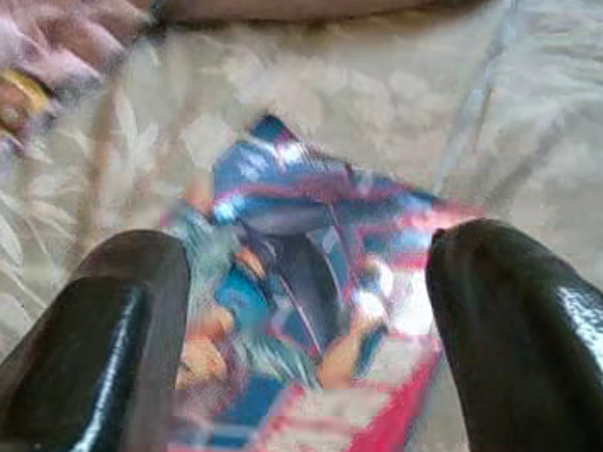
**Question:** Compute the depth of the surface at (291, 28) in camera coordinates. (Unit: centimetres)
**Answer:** 53.3 centimetres

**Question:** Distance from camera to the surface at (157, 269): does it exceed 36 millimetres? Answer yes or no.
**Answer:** yes

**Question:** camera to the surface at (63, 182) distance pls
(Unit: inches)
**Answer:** 14.8 inches

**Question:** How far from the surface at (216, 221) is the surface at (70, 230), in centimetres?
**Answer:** 7.6 centimetres

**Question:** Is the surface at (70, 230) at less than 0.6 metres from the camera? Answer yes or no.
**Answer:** yes

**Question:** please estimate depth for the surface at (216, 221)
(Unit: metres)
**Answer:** 0.349 metres

